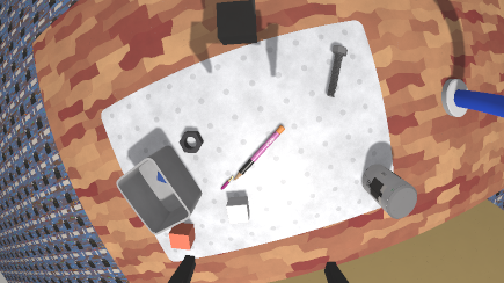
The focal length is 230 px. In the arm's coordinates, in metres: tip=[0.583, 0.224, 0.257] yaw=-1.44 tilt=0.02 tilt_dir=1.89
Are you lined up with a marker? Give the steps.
Marker: at (260, 151)
Spot straight below the gripper: (260, 152)
Error right in the picture ≈ -0.002 m
Error up in the picture ≈ 0.000 m
Picture right, in the arm's axes = (cos(yaw), sin(yaw)) = (cos(-1.44), sin(-1.44)) = (0.130, -0.991)
Picture up, in the arm's axes = (-sin(yaw), cos(yaw)) = (0.991, 0.130)
Move = error right × picture right + error up × picture up = -0.002 × (0.130, -0.991) + 0.000 × (0.991, 0.130) = (0.000, 0.002) m
New position = tip + move = (0.583, 0.224) + (0.000, 0.002) = (0.583, 0.226) m
Distance to move = √(0.000² + 0.002²) = 0.002 m
Lined up (within 0.02 m)? 0.002 < 0.02, so yes
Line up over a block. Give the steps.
Block: at (238, 209)
Spot straight below the gripper: (260, 152)
Error right in the picture ≈ -0.036 m
Error up in the picture ≈ -0.108 m
Picture right, in the arm's axes = (cos(yaw), sin(yaw)) = (cos(-1.44), sin(-1.44)) = (0.130, -0.991)
Picture up, in the arm's axes = (-sin(yaw), cos(yaw)) = (0.991, 0.130)
Move = error right × picture right + error up × picture up = -0.036 × (0.130, -0.991) + (-0.108) × (0.991, 0.130) = (-0.112, 0.022) m
New position = tip + move = (0.583, 0.224) + (-0.112, 0.022) = (0.471, 0.246) m
Distance to move = √((-0.112)² + 0.022²) = 0.114 m
Lined up already (within 0.02 m)? 0.114 ≥ 0.02, so no
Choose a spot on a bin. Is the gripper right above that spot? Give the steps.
Bin: at (158, 194)
Spot straight below the gripper: (260, 152)
Error right in the picture ≈ -0.215 m
Error up in the picture ≈ -0.109 m
Picture right, in the arm's axes = (cos(yaw), sin(yaw)) = (cos(-1.44), sin(-1.44)) = (0.130, -0.991)
Picture up, in the arm's axes = (-sin(yaw), cos(yaw)) = (0.991, 0.130)
Move = error right × picture right + error up × picture up = -0.215 × (0.130, -0.991) + (-0.109) × (0.991, 0.130) = (-0.136, 0.199) m
New position = tip + move = (0.583, 0.224) + (-0.136, 0.199) = (0.447, 0.423) m
Distance to move = √((-0.136)² + 0.199²) = 0.241 m
Lined up (within 0.02 m)? 0.241 ≥ 0.02, so no
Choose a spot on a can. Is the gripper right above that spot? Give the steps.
Can: at (389, 190)
Spot straight below the gripper: (260, 152)
Error right in the picture ≈ 0.220 m
Error up in the picture ≈ -0.024 m
Picture right, in the arm's axes = (cos(yaw), sin(yaw)) = (cos(-1.44), sin(-1.44)) = (0.130, -0.991)
Picture up, in the arm's axes = (-sin(yaw), cos(yaw)) = (0.991, 0.130)
Move = error right × picture right + error up × picture up = 0.220 × (0.130, -0.991) + (-0.024) × (0.991, 0.130) = (0.005, -0.221) m
New position = tip + move = (0.583, 0.224) + (0.005, -0.221) = (0.588, 0.003) m
Distance to move = √(0.005² + (-0.221)²) = 0.221 m
Lined up (within 0.02 m)? 0.221 ≥ 0.02, so no
